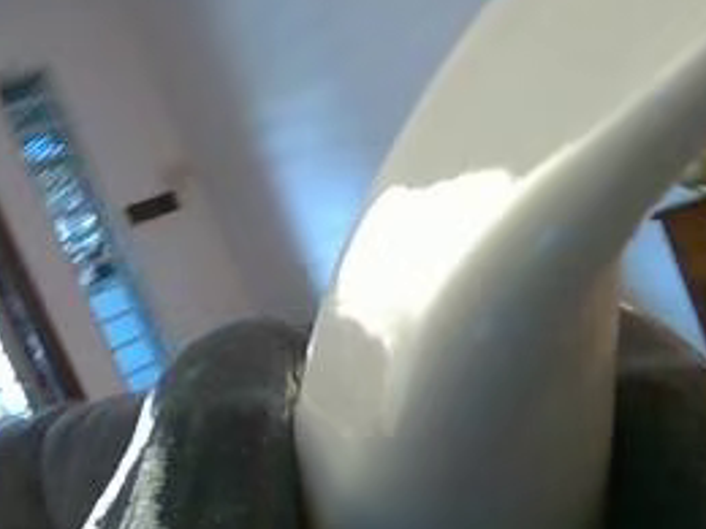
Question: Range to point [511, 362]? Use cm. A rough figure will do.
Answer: About 6 centimetres.

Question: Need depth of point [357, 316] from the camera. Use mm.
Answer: About 67 millimetres.

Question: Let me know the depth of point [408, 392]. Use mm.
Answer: About 62 millimetres.

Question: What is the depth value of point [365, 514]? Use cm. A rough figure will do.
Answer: About 6 centimetres.

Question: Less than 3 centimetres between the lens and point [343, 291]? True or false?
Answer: False.

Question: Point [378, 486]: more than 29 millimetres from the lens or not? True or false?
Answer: True.

